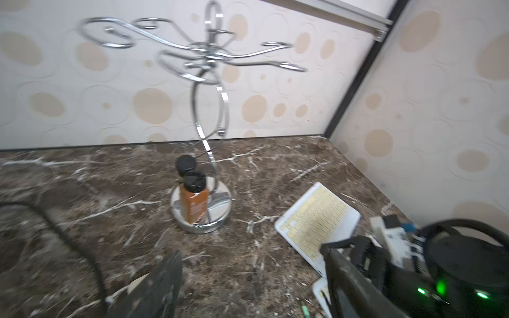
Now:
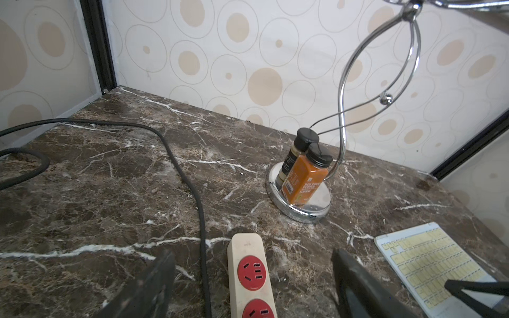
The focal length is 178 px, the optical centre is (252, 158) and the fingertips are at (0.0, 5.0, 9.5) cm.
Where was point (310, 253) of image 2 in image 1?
[213, 258]
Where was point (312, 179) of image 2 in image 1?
[195, 203]
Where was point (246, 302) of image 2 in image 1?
out of view
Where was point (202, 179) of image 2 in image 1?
[96, 235]
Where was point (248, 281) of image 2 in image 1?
out of view
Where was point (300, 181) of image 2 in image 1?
[187, 207]
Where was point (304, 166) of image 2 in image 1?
[185, 194]
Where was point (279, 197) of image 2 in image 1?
[181, 220]
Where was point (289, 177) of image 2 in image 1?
[181, 202]
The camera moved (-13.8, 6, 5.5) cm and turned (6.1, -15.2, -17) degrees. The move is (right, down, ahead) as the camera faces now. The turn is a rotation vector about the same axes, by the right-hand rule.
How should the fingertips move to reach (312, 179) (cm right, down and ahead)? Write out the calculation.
In image 1: (195, 203)
Lens distortion: small
Corrected for the turn = (195, 203) rotated by (-6.1, 15.2, 17) degrees = (230, 209)
Disparity in x = 230 - 312 = -82 px
Pixels from centre = 230 - 252 = -22 px
Depth = (focal length × move right - pixels from centre × move ahead) / disparity = (178 × (-13.8) - (-22) × 5.5) / (-82) = (-2456.4 - (-121)) / (-82) = -2335.4 / (-82) = 28.5 cm
Right of the camera ≈ 9.6 cm
Down from the camera ≈ 3.1 cm
From the fingertips = (right, down, depth) - fingertips = (9.6, 3.1, 28.5) - (0.0, 5.0, 9.5) = (9.6, -1.9, 19.0) cm
Is that point where the fingertips would close? no
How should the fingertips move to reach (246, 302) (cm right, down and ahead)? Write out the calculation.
In image 1: out of view, so can't triangulate
Depth ≈ 19.9 cm
Right of the camera ≈ -0.6 cm
Down from the camera ≈ 15.0 cm
From the fingertips = (right, down, depth) - fingertips = (-0.6, 15.0, 19.9) - (0.0, 5.0, 9.5) = (-0.6, 10.0, 10.4) cm
Is that point where the fingertips would close? no
